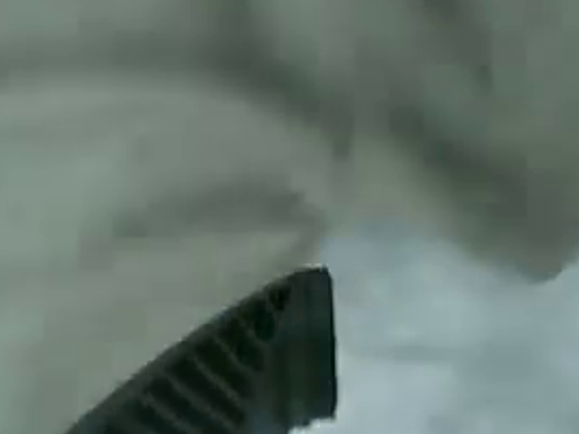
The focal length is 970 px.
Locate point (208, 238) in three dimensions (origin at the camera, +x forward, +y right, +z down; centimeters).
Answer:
(23.2, -1.9, 0.5)

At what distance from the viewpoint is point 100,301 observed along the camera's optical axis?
24.0cm

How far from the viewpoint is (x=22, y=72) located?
22.9cm

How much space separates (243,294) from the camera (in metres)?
0.234

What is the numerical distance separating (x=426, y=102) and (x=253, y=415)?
120 mm

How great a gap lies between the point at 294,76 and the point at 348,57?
0.043 feet

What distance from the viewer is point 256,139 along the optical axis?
223 millimetres

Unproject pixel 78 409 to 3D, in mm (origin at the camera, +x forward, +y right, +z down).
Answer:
(249, -51, 46)

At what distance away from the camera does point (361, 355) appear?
23.3cm

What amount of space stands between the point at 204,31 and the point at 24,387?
0.099 m

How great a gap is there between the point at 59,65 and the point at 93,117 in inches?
0.55

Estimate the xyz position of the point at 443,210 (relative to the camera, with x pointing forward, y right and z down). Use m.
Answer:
(0.220, 0.035, -0.001)

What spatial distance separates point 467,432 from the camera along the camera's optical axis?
23.3 centimetres

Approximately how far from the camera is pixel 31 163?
234 millimetres

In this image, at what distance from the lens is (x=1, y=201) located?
238 mm

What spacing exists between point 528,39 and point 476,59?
12 mm

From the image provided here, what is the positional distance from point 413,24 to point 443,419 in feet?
0.307

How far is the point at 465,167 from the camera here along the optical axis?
216 millimetres
